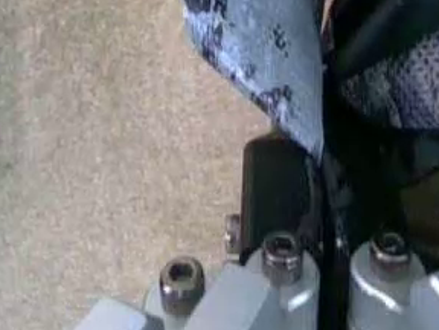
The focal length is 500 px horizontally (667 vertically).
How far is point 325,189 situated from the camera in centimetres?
11.0

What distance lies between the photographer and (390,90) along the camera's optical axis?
135 mm

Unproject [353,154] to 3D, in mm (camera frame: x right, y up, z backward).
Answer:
(33, 2, -119)

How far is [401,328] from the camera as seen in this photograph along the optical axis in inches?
3.39

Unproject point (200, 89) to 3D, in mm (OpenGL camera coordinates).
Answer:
(-13, 40, -349)

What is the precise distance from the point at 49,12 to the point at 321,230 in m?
0.315

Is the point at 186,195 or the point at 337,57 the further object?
the point at 186,195

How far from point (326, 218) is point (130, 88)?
26.8cm

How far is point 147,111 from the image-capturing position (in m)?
0.351

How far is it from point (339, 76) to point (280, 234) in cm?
5.6

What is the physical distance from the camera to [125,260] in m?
0.339

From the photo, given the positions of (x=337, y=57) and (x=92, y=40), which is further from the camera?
(x=92, y=40)

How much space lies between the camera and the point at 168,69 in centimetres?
35.3

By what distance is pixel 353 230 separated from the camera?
102 millimetres

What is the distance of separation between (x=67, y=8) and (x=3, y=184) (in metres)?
0.103

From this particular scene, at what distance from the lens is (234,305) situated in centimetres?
7.8

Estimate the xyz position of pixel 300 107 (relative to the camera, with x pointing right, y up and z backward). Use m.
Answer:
(0.020, 0.010, -0.117)

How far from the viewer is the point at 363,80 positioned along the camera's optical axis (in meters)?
0.137

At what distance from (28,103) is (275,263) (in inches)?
12.20

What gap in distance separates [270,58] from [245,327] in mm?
54
